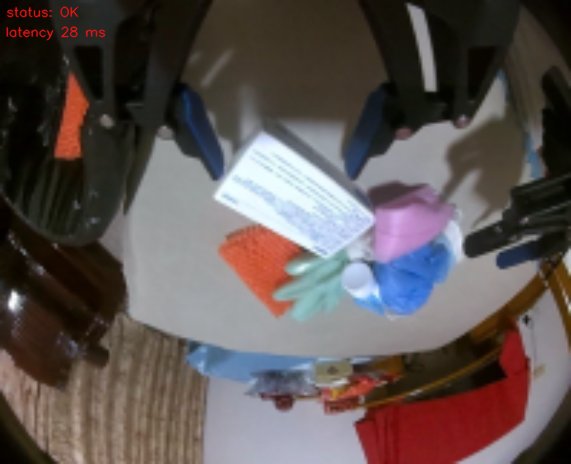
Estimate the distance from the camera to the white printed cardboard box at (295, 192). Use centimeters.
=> Approximately 13 centimetres
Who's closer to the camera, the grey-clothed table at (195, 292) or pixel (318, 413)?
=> The grey-clothed table at (195, 292)
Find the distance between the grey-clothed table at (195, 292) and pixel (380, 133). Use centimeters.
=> Approximately 28 centimetres
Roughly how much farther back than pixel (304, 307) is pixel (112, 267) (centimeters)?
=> Approximately 71 centimetres
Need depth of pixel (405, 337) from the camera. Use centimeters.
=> Approximately 49 centimetres
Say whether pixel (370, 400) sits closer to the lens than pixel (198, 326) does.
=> No
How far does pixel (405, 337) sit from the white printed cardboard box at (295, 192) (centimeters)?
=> Approximately 58 centimetres
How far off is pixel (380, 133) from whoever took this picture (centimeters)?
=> Approximately 7 centimetres
